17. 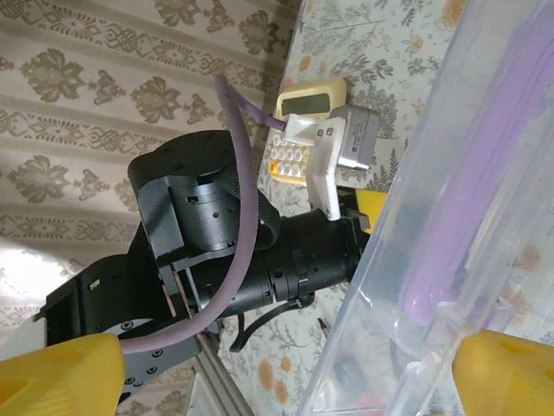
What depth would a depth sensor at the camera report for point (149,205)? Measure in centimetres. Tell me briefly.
Estimated at 20.7 cm.
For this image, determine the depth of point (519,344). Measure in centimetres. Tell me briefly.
8.1 cm or so.
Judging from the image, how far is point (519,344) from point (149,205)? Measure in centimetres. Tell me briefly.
Just about 17.5 cm.
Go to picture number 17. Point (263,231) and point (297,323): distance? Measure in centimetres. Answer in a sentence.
I get 28.1 cm.
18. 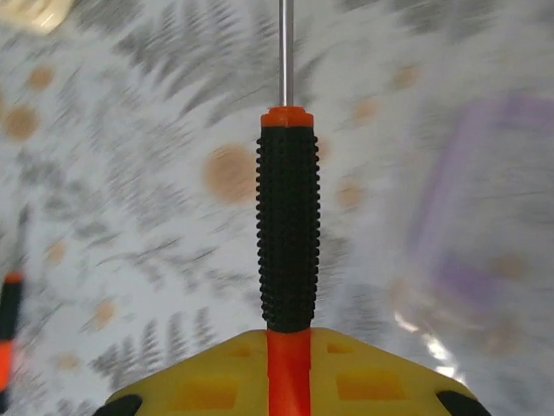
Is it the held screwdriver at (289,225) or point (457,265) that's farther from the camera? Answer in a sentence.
Point (457,265) sits farther back.
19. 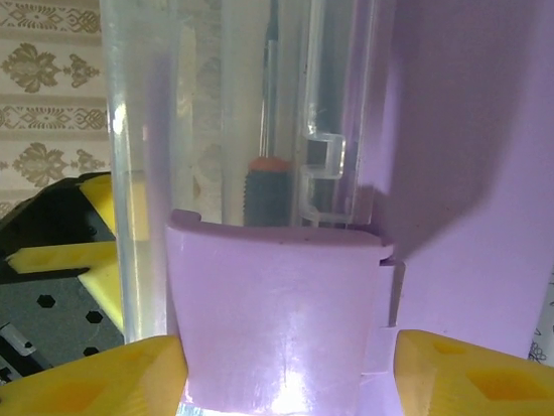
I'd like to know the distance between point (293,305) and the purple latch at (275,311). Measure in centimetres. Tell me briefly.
About 0.4 cm apart.
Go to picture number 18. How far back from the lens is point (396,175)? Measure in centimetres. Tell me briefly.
Somewhere near 25.0 cm.
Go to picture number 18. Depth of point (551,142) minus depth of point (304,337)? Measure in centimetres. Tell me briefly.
15.4 cm, approximately.
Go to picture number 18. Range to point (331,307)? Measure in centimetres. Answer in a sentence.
It's roughly 24.8 cm from the lens.
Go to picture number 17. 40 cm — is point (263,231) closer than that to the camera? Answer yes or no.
Yes.
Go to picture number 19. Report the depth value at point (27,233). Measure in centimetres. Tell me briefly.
19.7 cm or so.
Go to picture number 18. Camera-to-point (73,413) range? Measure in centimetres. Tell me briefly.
About 27.1 cm.
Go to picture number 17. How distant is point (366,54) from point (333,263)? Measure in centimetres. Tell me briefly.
Around 27.5 cm, point to point.
